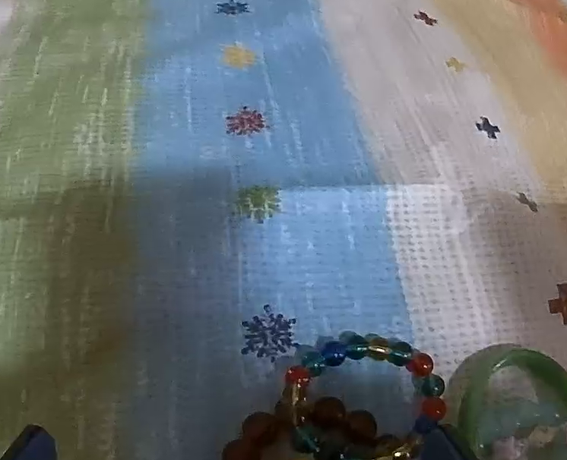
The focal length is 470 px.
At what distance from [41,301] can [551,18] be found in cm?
48.3

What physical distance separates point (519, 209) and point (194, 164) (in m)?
0.167

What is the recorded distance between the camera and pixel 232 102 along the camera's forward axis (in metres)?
0.244

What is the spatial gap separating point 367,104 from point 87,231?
162mm

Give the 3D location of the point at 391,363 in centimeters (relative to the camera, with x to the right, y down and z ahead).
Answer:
(4.4, 5.1, 17.6)

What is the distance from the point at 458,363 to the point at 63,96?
24.4 centimetres

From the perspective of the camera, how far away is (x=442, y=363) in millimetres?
178

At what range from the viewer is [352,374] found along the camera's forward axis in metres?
0.173

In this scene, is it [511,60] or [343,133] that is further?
[511,60]

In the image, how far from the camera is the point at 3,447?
0.452 ft

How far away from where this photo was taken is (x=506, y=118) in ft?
0.873

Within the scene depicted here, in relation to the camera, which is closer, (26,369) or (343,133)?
(26,369)

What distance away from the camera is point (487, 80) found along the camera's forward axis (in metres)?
0.286

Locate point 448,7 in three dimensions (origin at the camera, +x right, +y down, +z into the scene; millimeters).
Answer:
(136, -186, 336)

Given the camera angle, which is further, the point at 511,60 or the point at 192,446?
the point at 511,60

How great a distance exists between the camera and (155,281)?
0.185 meters

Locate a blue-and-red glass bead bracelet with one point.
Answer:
(365,365)

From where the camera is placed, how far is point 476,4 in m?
0.351
